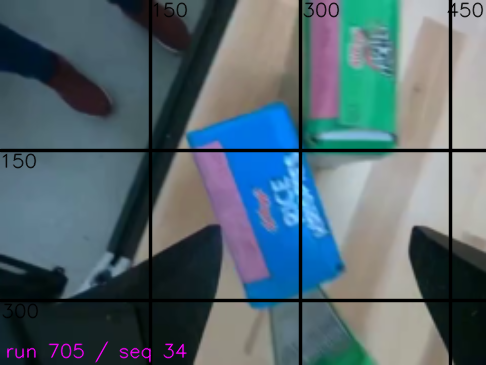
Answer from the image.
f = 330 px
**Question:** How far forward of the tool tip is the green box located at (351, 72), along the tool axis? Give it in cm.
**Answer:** 3.6 cm.

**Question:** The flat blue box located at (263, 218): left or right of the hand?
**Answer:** Left.

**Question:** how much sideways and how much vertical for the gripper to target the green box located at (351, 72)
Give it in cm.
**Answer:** Right by 1.4 cm, up by 5.2 cm.

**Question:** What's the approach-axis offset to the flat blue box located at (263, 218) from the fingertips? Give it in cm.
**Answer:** 1.6 cm.

